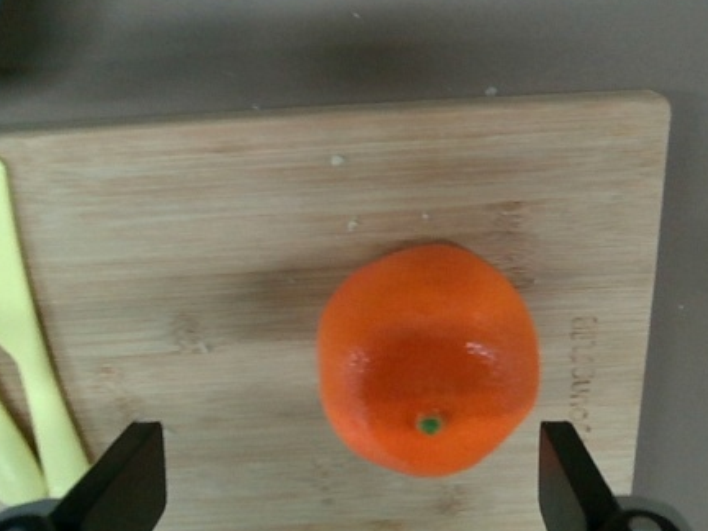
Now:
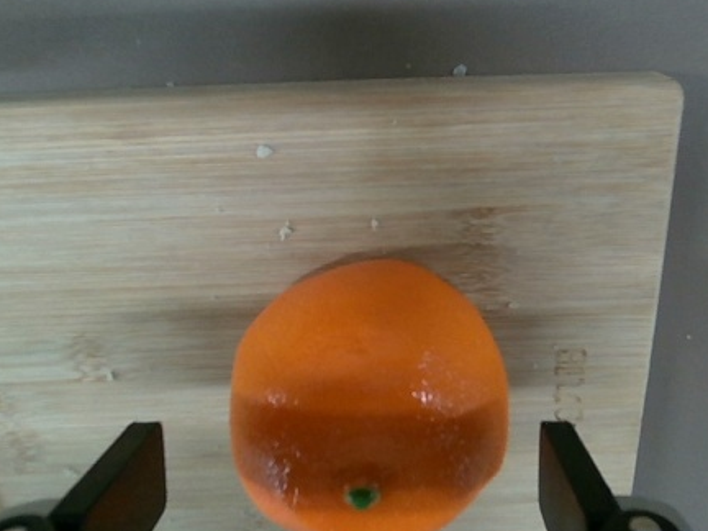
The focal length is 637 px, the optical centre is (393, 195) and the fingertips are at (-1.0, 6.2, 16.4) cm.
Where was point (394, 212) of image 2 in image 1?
[440, 206]
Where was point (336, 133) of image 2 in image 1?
[395, 144]
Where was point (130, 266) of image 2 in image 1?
[224, 255]
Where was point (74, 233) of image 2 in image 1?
[180, 230]
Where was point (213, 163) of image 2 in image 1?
[296, 170]
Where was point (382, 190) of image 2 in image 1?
[431, 189]
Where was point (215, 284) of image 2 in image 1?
[294, 269]
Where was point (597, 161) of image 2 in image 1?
[603, 162]
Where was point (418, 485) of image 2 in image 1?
[473, 416]
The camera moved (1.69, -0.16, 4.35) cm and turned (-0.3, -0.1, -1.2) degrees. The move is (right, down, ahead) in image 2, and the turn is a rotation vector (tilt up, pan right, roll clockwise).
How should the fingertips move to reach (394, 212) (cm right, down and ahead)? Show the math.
Same point in image 1: (440, 206)
Lens distortion: small
Corrected for the turn = (440, 206) rotated by (0.3, 0.1, 1.2) degrees = (441, 204)
Shift in x = 441 - 394 = 47 px
Pixels from centre = 441 - 393 = 48 px
Depth = (focal length * move right - pixels from centre * move ahead) / shift = (637 * 1.69 - 48 * 4.35) / 47 = (1076.53 - 208.8) / 47 = 867.73 / 47 = 18.5 cm
Right of the camera = (x - centre x) * depth / focal length = (394 - 393) * 18.5 / 637 = 0.0 cm
Down from the camera = (y - centre y) * depth / focal length = (212 - 195) * 18.5 / 637 = 0.5 cm
Offset = (right, down, depth) - fingertips = (0.0, 0.5, 18.5) - (-1.0, 6.2, 16.4) = (1.0, -5.7, 2.1) cm
If I closed now, would that point be between the fingertips? no
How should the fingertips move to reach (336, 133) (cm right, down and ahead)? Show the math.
Same point in image 1: (395, 144)
Lens distortion: small
Corrected for the turn = (395, 144) rotated by (0.3, 0.1, 1.2) degrees = (397, 141)
Shift in x = 397 - 336 = 61 px
Pixels from centre = 397 - 393 = 4 px
Depth = (focal length * move right - pixels from centre * move ahead) / shift = (637 * 1.69 - 4 * 4.35) / 61 = (1076.53 - 17.4) / 61 = 1059.13 / 61 = 17.4 cm
Right of the camera = (x - centre x) * depth / focal length = (336 - 393) * 17.4 / 637 = -1.6 cm
Down from the camera = (y - centre y) * depth / focal length = (133 - 195) * 17.4 / 637 = -1.7 cm
Offset = (right, down, depth) - fingertips = (-1.6, -1.7, 17.4) - (-1.0, 6.2, 16.4) = (-0.6, -7.9, 1.0) cm
If I closed now, would that point be between the fingertips? no
